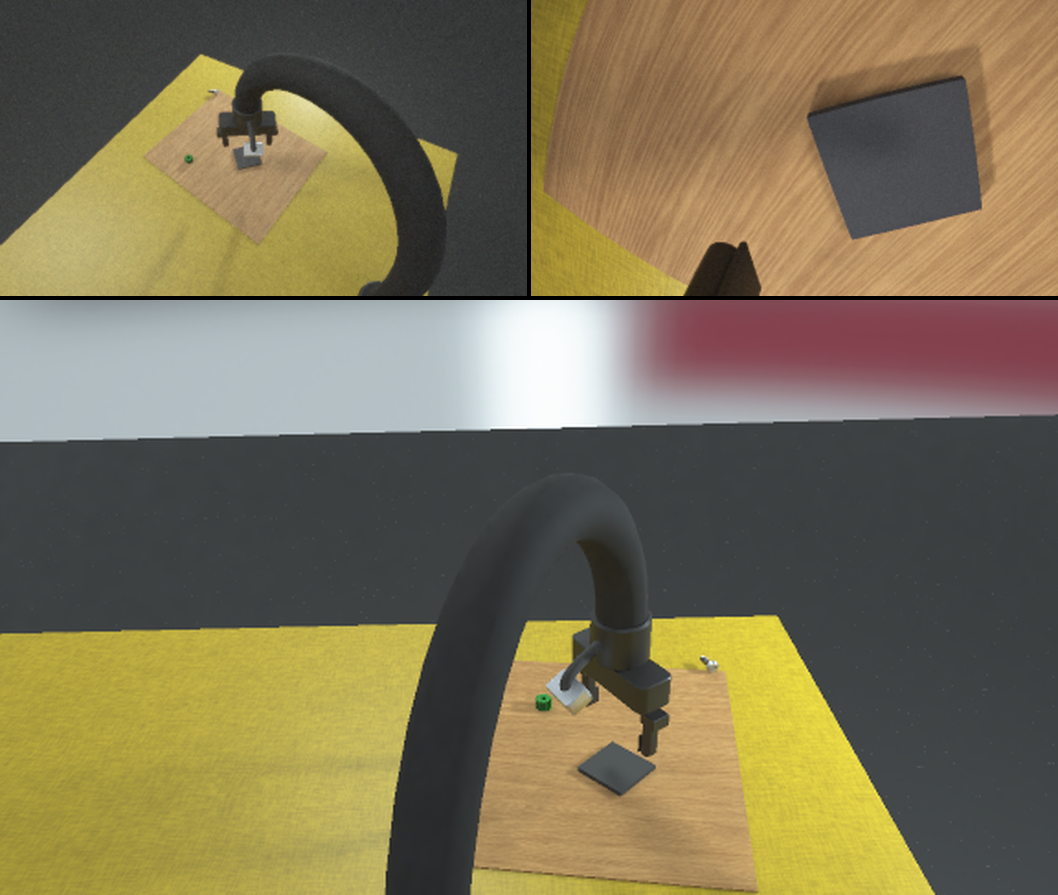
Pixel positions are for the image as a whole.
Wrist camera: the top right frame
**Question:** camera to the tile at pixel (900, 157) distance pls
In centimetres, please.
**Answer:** 16.3 cm

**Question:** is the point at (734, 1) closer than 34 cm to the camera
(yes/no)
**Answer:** Yes

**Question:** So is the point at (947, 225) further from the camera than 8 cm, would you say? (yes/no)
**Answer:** Yes

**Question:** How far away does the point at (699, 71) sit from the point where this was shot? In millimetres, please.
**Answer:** 168 mm

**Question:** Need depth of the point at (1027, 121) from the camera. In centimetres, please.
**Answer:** 15.0 cm

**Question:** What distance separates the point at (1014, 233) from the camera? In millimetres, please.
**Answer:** 179 mm

